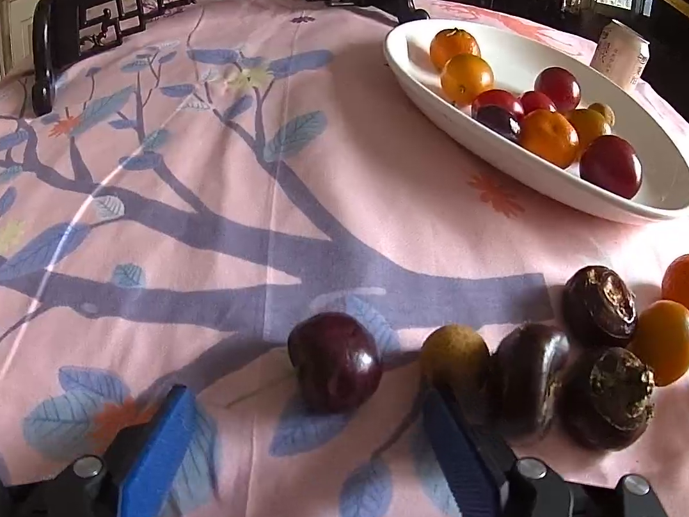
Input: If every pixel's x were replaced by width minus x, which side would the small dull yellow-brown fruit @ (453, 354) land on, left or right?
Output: left
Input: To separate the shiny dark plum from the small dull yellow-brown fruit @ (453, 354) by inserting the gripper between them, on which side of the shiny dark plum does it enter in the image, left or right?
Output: right
